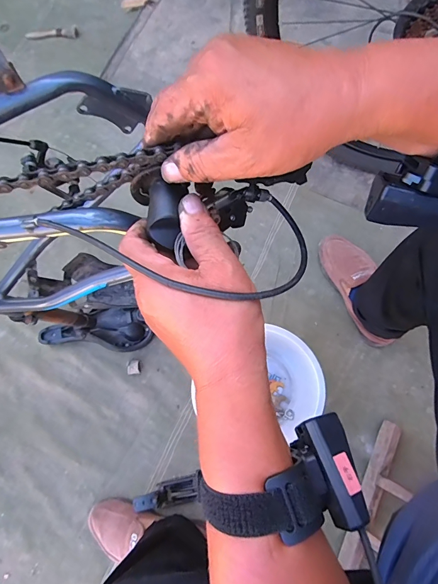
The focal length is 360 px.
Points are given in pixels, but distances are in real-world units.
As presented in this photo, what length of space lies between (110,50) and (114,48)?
0.043 ft

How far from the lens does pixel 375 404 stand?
73.4cm

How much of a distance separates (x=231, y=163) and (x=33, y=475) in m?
0.818

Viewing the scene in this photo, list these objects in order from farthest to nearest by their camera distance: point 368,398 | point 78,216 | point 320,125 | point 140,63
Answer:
point 140,63, point 368,398, point 78,216, point 320,125

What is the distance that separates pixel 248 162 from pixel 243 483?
7.22 inches

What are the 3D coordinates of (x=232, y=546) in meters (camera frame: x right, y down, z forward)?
(0.008, 0.142, 0.198)

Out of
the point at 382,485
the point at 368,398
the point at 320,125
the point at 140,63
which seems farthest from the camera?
the point at 140,63

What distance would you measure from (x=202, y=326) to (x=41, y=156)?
13.72 inches

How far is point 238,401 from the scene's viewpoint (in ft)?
0.698

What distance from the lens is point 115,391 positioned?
78.0 cm

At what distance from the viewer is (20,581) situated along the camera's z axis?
69.6 cm

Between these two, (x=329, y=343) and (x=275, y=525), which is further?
(x=329, y=343)

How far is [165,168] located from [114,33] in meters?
1.038

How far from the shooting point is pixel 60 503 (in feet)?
2.423

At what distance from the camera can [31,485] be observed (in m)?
0.747

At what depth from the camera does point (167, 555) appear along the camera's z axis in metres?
0.415

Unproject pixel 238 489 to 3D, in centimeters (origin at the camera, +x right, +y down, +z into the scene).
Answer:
(1.1, 11.2, 20.2)

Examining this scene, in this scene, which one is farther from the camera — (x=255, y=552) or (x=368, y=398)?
(x=368, y=398)

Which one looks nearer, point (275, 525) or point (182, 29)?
point (275, 525)

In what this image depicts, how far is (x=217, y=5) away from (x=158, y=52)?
22.5 centimetres

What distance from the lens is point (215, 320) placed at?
21.7cm

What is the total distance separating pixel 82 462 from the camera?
2.473 ft

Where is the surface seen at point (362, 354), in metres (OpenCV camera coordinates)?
(0.307, 0.134, 0.760)
